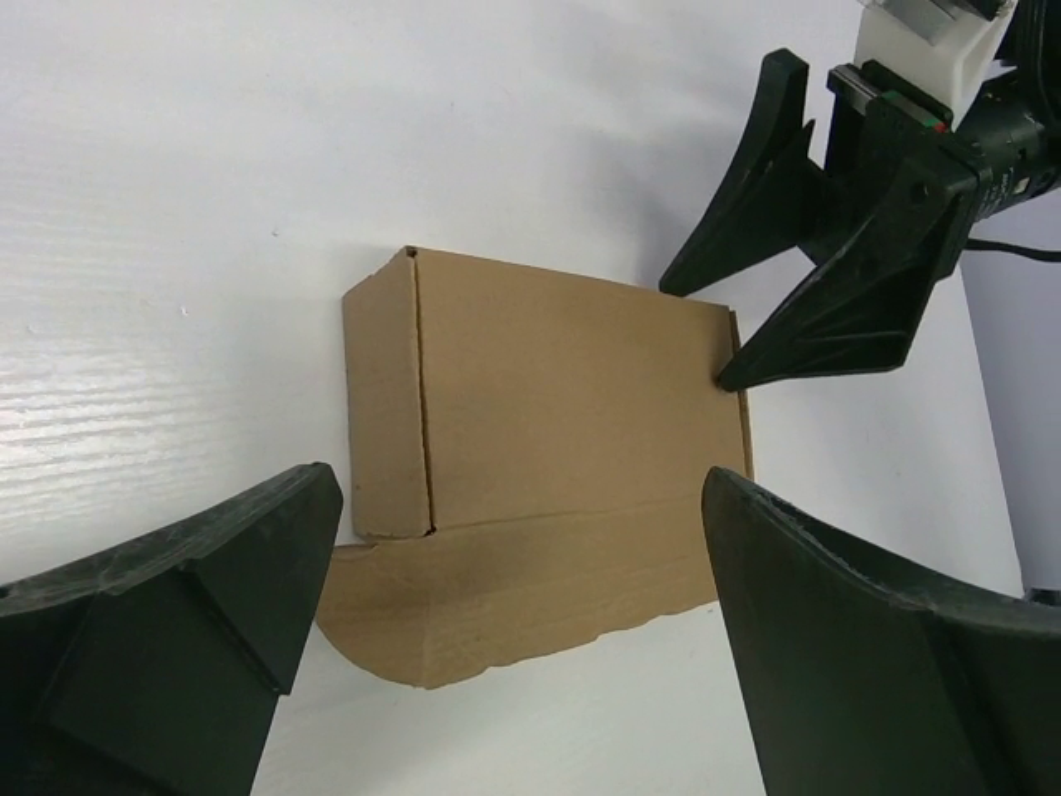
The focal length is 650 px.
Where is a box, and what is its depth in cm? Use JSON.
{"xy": [542, 422], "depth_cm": 23.1}
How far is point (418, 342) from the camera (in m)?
0.203
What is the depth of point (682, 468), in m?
0.278
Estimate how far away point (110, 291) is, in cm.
20.0
